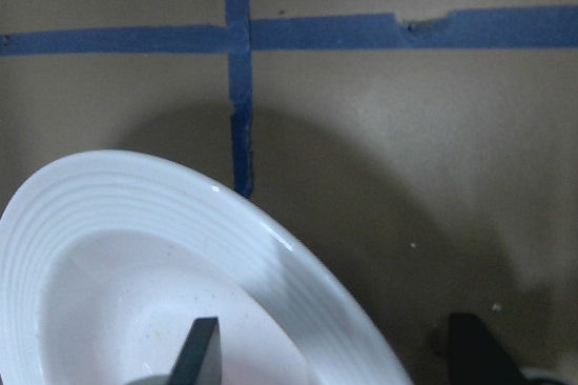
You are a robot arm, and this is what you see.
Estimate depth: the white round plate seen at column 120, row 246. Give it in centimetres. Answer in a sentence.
The camera sees the white round plate at a depth of 18.2 centimeters.
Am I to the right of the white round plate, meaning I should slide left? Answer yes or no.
yes
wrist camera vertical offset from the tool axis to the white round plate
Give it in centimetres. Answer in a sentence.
According to the wrist camera, the white round plate sits relative to the claw's center line at 2.3 centimeters up.
